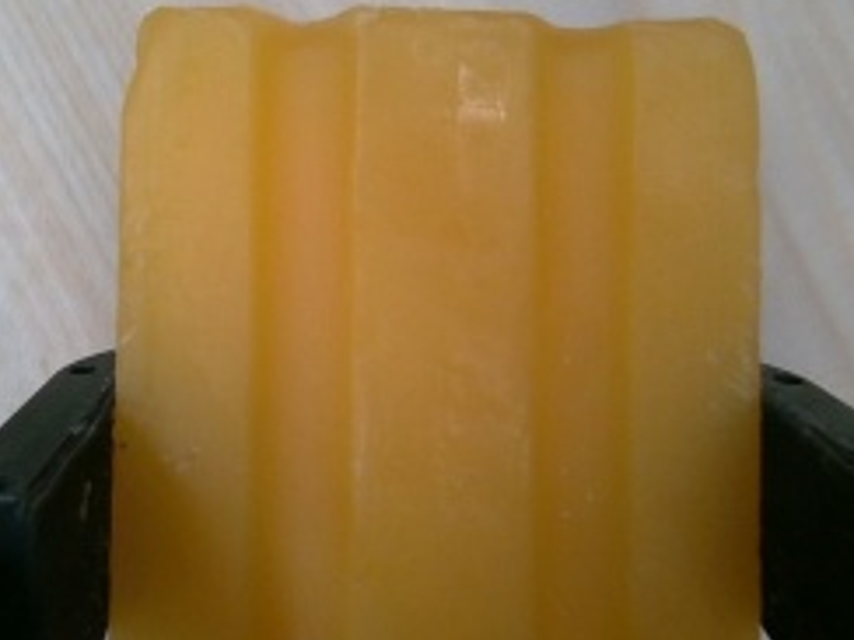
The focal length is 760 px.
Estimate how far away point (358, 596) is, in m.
0.077
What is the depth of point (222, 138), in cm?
7.9
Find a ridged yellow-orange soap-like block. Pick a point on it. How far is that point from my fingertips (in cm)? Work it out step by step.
Where the fingertips would meet: at (405, 379), depth ≈ 11.2 cm
Ridged yellow-orange soap-like block: at (439, 389), depth ≈ 7.7 cm
Forward = object depth - fingertip depth = 7.7 - 11.2 = -3.5 cm
Right of the fingertips ≈ 0.1 cm
Down from the fingertips ≈ -0.1 cm
Distance = √(forward² + right² + down²) = √((-3.5)² + 0.1² + (-0.1)²) = 3.5 cm
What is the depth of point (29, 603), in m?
0.065
